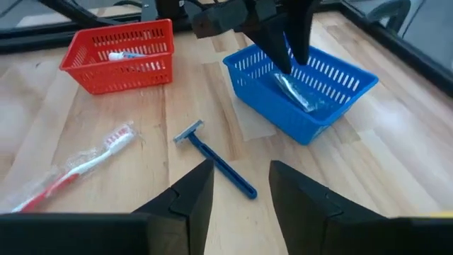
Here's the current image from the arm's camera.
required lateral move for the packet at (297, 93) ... right
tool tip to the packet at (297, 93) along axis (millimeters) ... 216
